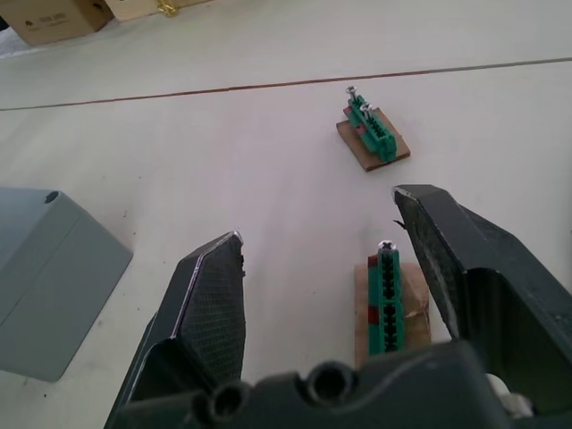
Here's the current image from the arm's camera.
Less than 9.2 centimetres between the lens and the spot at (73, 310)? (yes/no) no
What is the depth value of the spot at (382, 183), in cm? approximately 16.3 centimetres
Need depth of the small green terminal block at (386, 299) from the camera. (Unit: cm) approximately 11.7 centimetres
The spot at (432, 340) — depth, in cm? approximately 11.9 centimetres
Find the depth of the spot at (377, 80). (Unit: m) approximately 0.212 metres
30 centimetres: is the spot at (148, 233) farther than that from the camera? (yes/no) no
